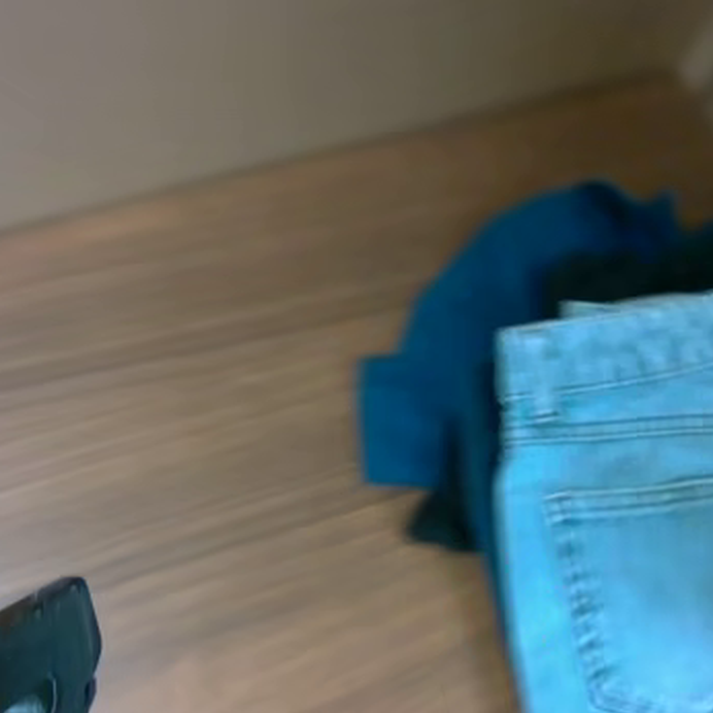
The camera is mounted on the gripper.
Query: how much distance between gripper fingers and the waistband @ (670, 332)
Result: about 11.7 in
Query: How far does the arm still need to advance before the fingertips are even with the denim @ (711, 470)?
Result: about 8.6 in
Query: The denim @ (711, 470) right of the gripper?
Result: yes
